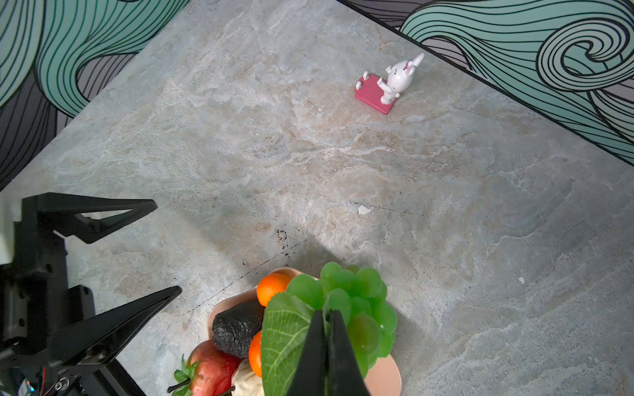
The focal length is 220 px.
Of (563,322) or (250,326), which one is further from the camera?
(563,322)

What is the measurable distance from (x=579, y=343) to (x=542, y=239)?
0.134 meters

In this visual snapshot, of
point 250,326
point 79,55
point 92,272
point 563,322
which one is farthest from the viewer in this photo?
point 79,55

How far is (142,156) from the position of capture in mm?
411

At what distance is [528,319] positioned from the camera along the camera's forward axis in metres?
0.315

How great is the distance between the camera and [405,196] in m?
0.365

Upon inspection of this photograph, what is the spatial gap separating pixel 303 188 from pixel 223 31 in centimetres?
36.9

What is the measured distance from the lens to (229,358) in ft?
0.837

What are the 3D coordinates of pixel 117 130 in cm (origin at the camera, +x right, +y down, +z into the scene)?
(-40.1, -11.6, 42.6)

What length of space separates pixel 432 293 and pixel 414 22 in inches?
18.11

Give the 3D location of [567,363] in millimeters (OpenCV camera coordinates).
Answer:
(327, 215, 301)

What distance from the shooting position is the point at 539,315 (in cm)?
31.5

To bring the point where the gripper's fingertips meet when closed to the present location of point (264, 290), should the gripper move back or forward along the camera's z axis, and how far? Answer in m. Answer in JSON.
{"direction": "forward", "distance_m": 0.166}

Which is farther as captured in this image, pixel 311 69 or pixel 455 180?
pixel 311 69

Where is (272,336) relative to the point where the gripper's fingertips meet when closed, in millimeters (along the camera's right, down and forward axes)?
(-24, 10, 7)

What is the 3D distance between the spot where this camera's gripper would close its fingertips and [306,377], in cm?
3.4

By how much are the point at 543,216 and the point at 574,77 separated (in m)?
0.207

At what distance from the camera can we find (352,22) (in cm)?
45.1

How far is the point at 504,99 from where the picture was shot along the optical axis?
0.393m

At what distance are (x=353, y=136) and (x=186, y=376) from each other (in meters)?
0.378

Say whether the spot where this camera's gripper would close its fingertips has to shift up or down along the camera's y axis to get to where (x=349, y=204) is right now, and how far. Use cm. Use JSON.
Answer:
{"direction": "up", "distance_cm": 3.6}

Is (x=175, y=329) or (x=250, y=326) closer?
(x=250, y=326)

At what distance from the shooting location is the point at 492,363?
0.306 metres

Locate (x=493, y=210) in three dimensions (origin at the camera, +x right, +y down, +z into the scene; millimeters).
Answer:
(263, 23, 352)

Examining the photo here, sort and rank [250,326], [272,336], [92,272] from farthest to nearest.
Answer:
1. [92,272]
2. [250,326]
3. [272,336]

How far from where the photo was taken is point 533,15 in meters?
0.321

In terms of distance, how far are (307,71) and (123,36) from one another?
0.411m
